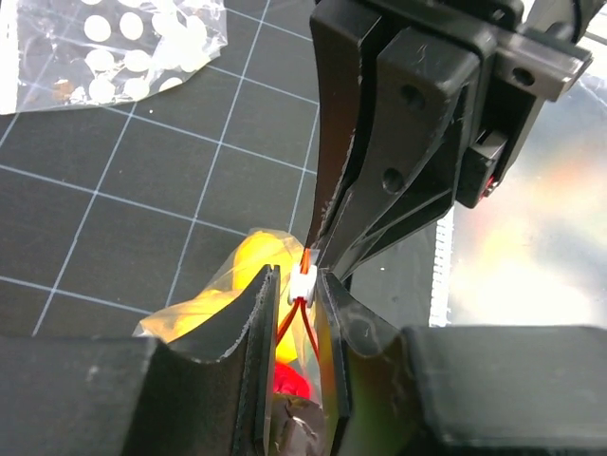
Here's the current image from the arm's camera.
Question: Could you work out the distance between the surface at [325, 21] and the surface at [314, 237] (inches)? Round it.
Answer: 3 inches.

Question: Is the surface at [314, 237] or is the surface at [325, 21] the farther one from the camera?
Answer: The surface at [314, 237].

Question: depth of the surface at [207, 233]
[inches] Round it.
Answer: 16 inches.

